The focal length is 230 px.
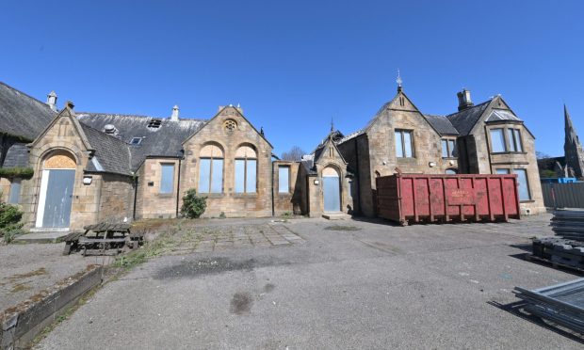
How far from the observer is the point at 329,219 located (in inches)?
606

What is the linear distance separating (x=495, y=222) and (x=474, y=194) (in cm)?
234

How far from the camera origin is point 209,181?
16.7 metres

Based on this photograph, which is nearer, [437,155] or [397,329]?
[397,329]

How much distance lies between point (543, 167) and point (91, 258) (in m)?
63.5

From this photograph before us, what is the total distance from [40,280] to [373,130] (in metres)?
18.1

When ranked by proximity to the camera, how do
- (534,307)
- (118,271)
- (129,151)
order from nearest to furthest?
(534,307)
(118,271)
(129,151)

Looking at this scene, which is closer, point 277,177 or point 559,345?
point 559,345

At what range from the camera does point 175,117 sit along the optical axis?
2100 centimetres

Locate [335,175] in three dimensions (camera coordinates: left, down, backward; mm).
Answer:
(-3419, 37, -17734)

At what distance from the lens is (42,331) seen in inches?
127

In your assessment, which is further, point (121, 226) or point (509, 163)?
point (509, 163)

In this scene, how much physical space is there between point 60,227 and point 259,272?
11.0 meters

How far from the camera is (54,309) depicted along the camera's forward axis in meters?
3.45

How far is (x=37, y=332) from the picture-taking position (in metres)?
3.13

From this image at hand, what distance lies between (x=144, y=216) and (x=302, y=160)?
39.8 ft

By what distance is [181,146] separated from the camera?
17.6 metres

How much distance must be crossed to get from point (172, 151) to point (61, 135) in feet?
21.1

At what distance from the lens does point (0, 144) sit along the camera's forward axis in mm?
10961

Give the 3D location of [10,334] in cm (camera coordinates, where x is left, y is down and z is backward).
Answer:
(331, 188, -267)

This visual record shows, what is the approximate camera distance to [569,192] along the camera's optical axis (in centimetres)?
2175

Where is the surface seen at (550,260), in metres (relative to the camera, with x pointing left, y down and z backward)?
(-7.06, 2.33, -6.20)

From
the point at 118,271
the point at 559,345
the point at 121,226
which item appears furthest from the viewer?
the point at 121,226
